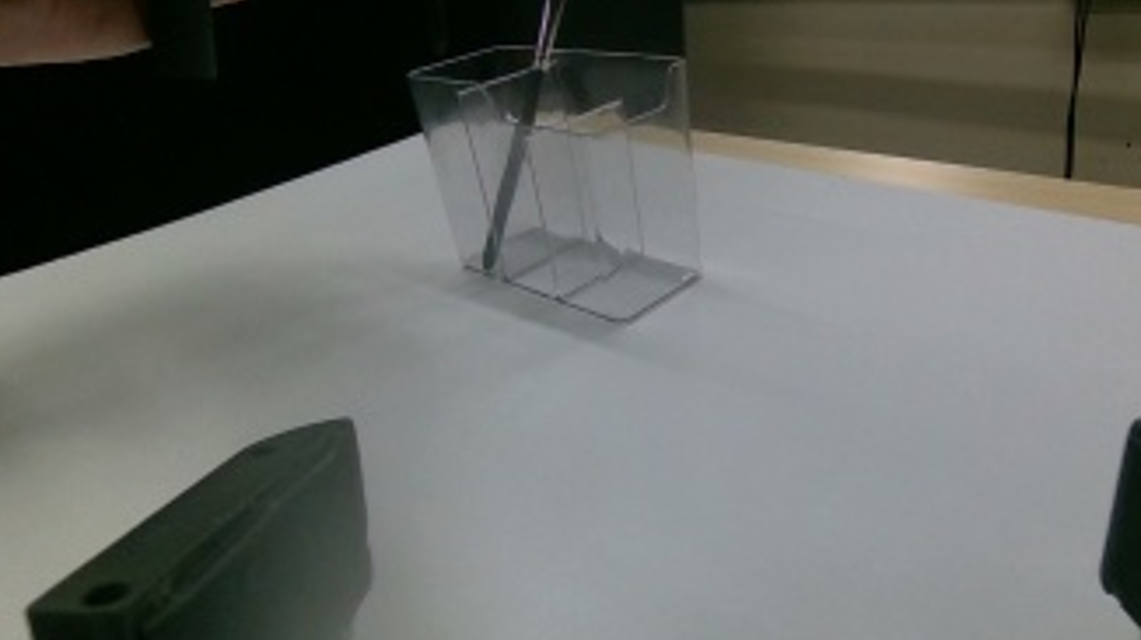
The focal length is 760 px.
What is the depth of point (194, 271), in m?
0.451
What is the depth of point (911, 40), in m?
1.411
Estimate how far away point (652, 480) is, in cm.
25.2
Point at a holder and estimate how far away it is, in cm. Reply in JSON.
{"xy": [596, 222], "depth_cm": 31.4}
